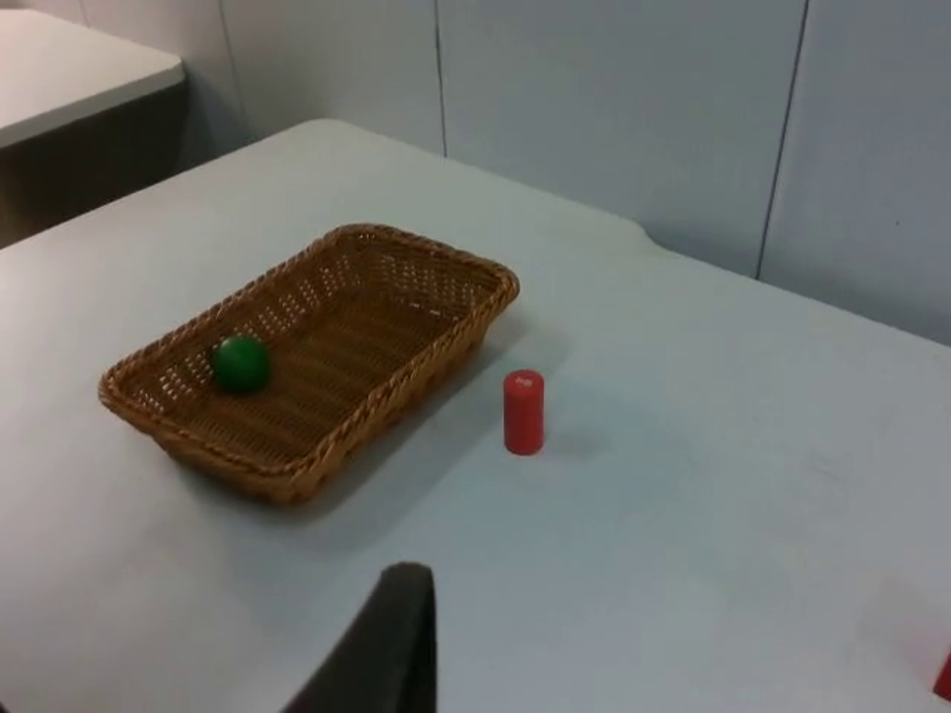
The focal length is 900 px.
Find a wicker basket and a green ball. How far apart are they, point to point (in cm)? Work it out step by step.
Wicker basket: pixel (372, 315), depth ≈ 81.2 cm
Green ball: pixel (239, 363), depth ≈ 69.9 cm
Offset across the image ≈ 10.0 cm
Depth offset = 81.2 - 69.9 = 11.3 cm
Distance = √(offset across the image² + depth offset²) = √(10.0² + 11.3²) = 15.1 cm
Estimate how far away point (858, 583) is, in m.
0.570
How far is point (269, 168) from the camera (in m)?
1.087
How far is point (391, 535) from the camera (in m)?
0.611
